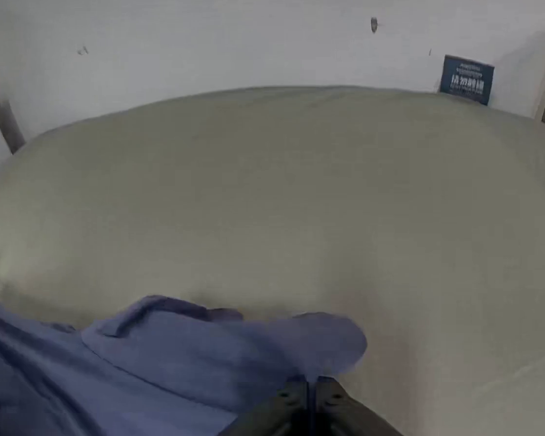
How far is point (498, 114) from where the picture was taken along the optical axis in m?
0.565

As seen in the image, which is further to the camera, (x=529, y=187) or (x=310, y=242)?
(x=529, y=187)

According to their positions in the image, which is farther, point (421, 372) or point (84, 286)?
point (84, 286)

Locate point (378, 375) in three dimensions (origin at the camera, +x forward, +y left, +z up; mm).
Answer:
(177, -79, -120)

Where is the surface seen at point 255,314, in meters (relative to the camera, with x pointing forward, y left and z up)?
(0.233, 0.016, -0.084)

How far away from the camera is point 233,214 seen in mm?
337

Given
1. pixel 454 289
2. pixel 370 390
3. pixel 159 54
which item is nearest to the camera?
pixel 370 390

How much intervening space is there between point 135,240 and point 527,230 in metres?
0.503

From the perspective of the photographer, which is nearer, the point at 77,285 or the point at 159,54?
the point at 77,285

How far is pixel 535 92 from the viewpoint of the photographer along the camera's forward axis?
582 mm

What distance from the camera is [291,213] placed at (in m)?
0.324

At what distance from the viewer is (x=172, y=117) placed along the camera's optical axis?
2.204ft

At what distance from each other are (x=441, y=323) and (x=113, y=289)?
13.26 inches

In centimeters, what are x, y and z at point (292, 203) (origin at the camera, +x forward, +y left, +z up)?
(33.7, -2.4, 1.8)

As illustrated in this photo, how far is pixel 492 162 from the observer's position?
0.374m

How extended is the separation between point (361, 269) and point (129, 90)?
100.0 centimetres

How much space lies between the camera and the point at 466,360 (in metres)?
0.167

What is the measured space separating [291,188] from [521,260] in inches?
11.81

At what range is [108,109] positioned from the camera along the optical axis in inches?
36.04

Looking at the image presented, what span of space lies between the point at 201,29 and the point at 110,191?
587 mm

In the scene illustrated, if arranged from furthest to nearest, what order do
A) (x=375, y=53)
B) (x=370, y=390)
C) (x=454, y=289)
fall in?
(x=375, y=53)
(x=454, y=289)
(x=370, y=390)

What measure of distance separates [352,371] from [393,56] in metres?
0.825

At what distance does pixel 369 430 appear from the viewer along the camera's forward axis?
0.193 ft
